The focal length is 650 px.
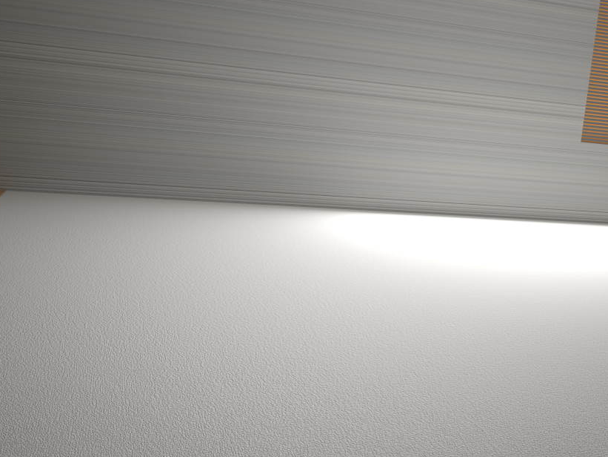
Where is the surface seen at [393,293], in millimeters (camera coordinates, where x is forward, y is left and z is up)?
(2736, -367, -263)

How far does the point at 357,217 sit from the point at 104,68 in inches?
78.7

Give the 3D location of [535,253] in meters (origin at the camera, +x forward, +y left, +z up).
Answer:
(3.95, -1.37, -0.14)

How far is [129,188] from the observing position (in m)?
4.46

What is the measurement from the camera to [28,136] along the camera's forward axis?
4.21m

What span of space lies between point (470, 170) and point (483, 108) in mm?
493

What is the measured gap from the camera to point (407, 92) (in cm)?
490

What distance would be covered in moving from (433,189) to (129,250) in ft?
9.27

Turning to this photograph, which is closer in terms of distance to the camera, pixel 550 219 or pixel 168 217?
pixel 168 217

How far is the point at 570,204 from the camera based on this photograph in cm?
552

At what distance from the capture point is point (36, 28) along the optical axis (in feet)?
13.4

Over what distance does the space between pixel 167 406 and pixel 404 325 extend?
1033 millimetres

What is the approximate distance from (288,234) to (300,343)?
1.74 meters

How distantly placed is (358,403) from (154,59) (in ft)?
10.8

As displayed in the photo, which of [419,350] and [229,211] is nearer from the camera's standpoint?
[419,350]

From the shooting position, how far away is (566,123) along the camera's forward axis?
535 centimetres

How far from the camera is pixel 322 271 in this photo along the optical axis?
297cm

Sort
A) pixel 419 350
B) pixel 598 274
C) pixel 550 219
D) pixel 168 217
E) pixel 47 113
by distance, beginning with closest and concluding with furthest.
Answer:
pixel 419 350 < pixel 598 274 < pixel 168 217 < pixel 47 113 < pixel 550 219

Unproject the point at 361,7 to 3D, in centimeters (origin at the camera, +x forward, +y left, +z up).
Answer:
(467, -42, 161)

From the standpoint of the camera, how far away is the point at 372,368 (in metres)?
1.92

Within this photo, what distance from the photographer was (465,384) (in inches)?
73.8

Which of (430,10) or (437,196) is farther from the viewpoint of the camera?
(437,196)

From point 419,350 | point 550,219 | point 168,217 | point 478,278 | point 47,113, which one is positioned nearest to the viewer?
point 419,350
